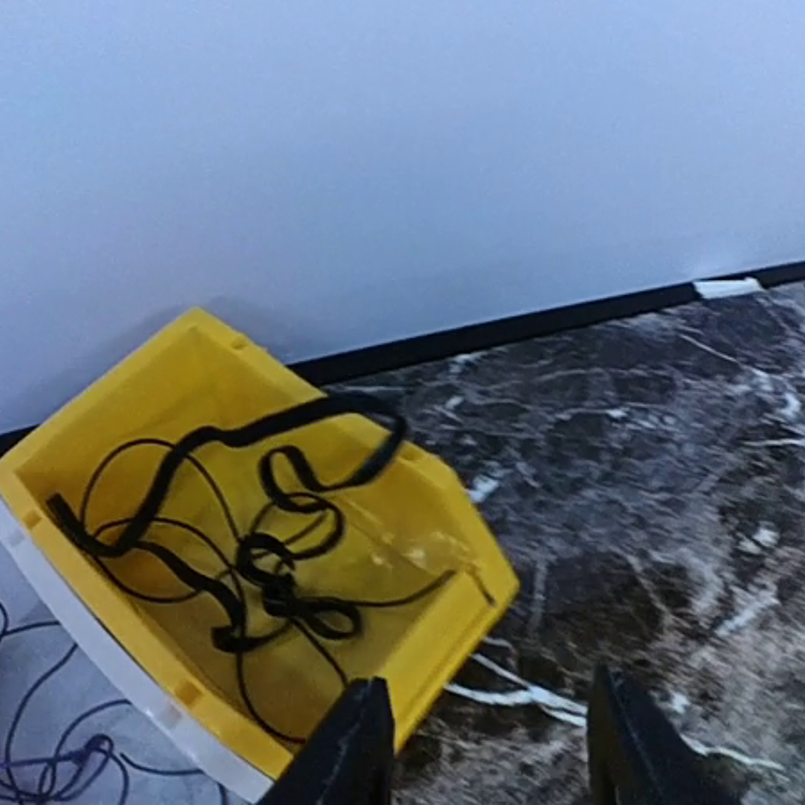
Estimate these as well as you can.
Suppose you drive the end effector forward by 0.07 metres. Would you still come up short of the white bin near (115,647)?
Nope
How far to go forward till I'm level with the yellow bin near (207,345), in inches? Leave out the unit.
6.5
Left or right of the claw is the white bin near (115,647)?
left
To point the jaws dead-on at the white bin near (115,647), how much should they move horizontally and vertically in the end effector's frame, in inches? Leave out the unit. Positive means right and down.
(-4.6, 2.2)
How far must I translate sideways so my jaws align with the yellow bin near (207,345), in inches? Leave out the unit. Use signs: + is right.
-4.6
